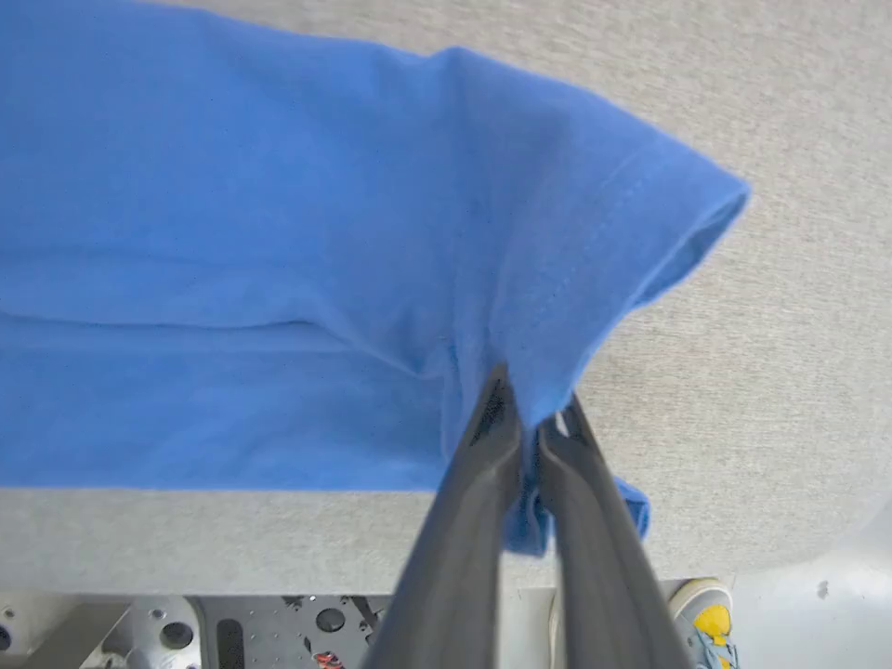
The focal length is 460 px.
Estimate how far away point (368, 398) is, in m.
0.157
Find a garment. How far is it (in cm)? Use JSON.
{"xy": [195, 231], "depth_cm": 13.2}
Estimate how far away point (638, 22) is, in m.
0.157
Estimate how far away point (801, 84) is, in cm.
17.9
